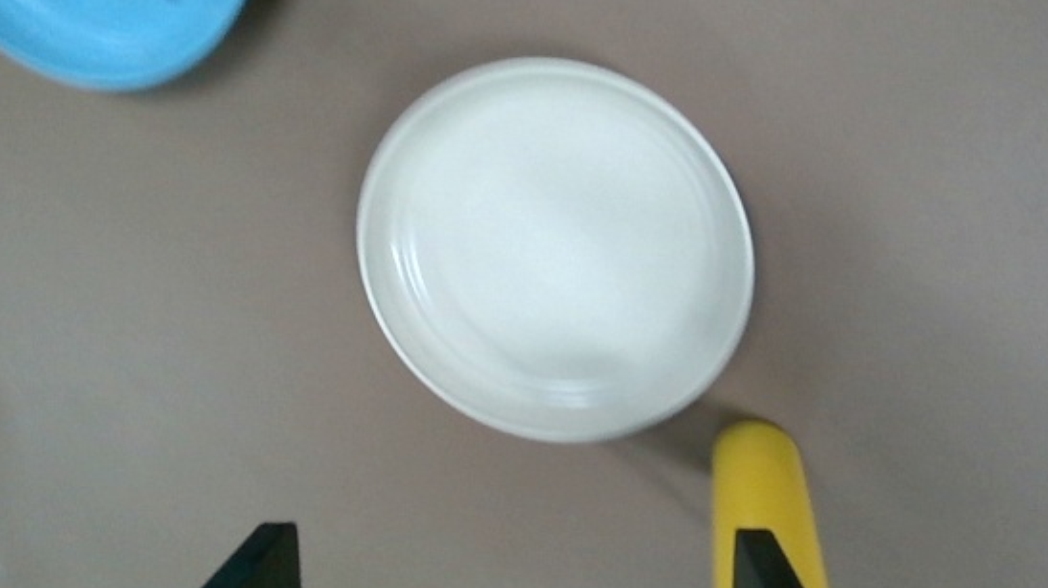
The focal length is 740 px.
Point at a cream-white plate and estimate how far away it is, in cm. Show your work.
Location: (556, 257)
Opposite edges: (492, 63), (616, 435)
Size in pixels = √((616 - 492)² + (435 - 63)²) = 392 px
Physical size ≈ 20.8 cm
Distance = focal length × physical size / size in pixels = 740 × 20.8 / 392 = 39.3 cm
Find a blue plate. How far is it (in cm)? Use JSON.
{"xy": [92, 27], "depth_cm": 38.0}
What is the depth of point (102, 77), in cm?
37.8
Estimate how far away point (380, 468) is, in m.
0.468
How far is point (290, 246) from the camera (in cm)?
41.7
